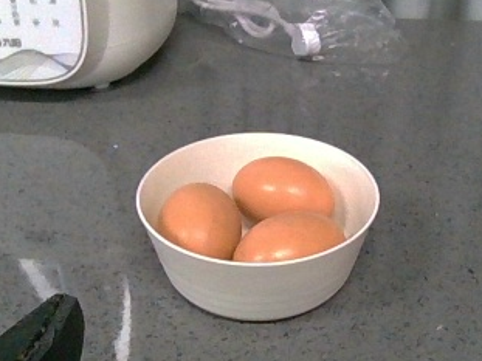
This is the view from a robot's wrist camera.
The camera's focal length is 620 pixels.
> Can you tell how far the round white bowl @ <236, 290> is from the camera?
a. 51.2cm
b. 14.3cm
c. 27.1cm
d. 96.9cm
c. 27.1cm
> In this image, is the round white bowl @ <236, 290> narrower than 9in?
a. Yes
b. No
a. Yes
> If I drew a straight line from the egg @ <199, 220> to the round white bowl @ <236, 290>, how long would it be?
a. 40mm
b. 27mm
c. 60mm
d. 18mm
a. 40mm
